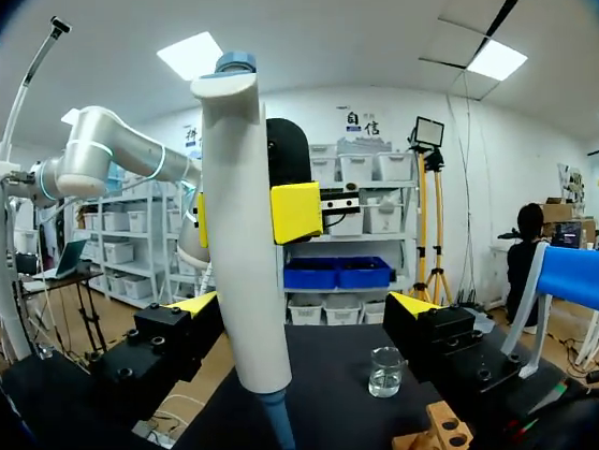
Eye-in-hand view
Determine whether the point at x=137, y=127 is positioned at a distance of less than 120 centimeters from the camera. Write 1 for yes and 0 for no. 0
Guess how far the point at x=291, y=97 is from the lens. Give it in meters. approximately 2.328 meters
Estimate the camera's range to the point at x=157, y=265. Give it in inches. approximately 90.1 inches
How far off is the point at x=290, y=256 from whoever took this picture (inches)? approximately 90.7 inches
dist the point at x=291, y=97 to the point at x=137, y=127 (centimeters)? approximately 252.3 centimeters
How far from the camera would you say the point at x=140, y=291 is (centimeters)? approximately 222.0 centimeters
